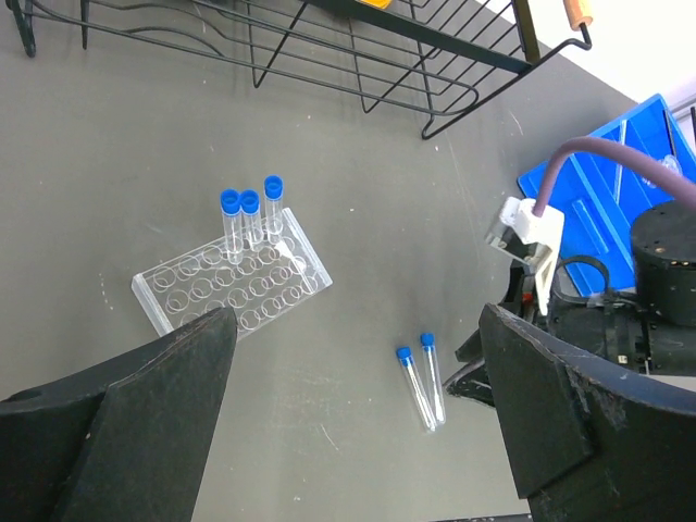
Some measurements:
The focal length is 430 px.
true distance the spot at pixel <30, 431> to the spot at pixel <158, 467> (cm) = 4.2
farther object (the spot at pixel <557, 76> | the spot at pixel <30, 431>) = spot at pixel <557, 76>
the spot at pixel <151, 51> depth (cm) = 37.3
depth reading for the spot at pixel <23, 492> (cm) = 6.0
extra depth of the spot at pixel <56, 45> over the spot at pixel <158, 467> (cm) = 24.1
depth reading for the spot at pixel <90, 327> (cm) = 29.6
